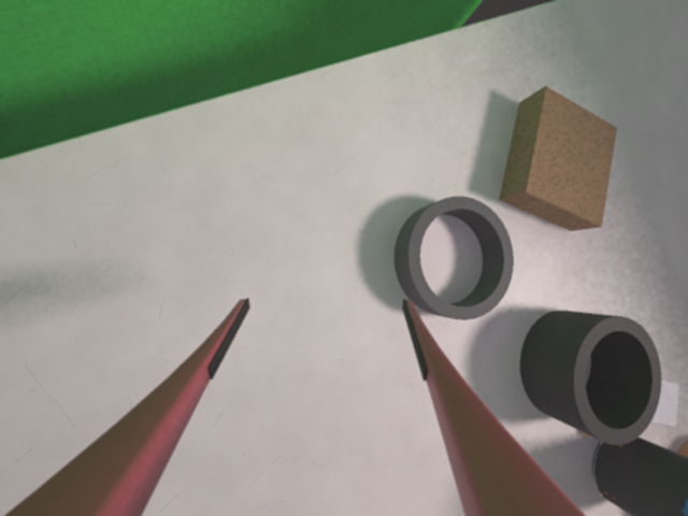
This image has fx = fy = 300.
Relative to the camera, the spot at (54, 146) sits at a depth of 18.3 cm.
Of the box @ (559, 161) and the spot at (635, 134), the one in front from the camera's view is the box @ (559, 161).
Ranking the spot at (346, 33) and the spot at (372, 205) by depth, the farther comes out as the spot at (346, 33).
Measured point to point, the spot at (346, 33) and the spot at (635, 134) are 45.3 cm apart.
